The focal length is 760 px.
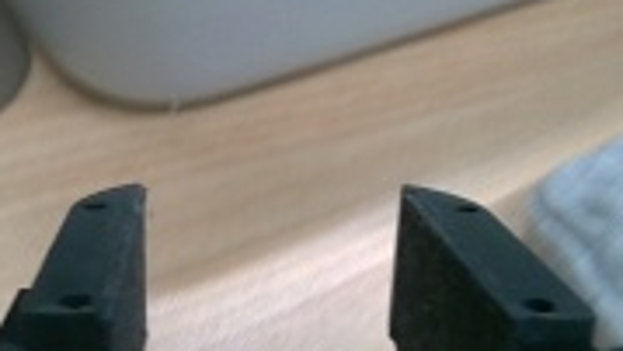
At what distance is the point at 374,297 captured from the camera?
149 mm

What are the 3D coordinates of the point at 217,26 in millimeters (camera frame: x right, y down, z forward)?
(-19, -30, 153)

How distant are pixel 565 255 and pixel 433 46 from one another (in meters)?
0.067

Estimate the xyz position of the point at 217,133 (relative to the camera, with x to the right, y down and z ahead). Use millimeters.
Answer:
(-21, -9, 168)

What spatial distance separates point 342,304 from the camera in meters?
0.146

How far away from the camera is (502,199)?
0.575 ft

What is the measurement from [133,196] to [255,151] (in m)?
0.069

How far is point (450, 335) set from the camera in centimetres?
8.8

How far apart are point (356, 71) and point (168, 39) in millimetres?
58

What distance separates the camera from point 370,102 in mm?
187

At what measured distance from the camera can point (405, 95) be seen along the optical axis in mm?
191

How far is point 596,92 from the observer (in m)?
0.210

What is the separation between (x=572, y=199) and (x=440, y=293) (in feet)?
0.325

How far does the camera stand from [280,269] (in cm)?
14.8

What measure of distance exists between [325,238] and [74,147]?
0.183 ft

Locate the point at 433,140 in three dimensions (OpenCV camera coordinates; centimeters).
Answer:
(2.7, -0.8, 18.3)

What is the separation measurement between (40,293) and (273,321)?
7.2 cm

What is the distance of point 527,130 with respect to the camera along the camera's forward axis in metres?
0.193
